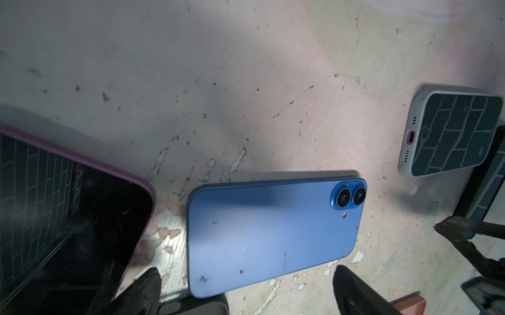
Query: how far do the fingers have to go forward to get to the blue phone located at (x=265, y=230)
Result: About 0.031 metres, forward only.
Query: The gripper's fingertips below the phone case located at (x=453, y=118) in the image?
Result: Yes.
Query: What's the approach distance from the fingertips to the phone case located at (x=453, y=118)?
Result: Around 0.109 metres to go.
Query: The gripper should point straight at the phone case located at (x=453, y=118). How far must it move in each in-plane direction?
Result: The offset is 0.200 metres to the right and 0.055 metres up.
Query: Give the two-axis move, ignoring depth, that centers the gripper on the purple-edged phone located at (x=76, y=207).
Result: Needs 0.074 metres to the left and 0.040 metres up to point at the purple-edged phone located at (x=76, y=207).
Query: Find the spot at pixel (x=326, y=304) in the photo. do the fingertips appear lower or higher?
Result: In the photo, the fingertips appear higher than the spot at pixel (x=326, y=304).
